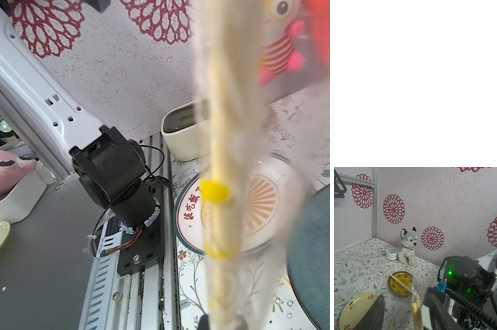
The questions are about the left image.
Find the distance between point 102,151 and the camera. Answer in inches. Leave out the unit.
14.3
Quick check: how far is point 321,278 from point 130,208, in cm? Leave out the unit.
27.8
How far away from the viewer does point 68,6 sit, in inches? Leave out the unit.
23.6
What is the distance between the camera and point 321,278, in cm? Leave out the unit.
22.4
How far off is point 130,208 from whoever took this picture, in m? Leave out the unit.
0.406
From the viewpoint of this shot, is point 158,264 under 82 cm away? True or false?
true
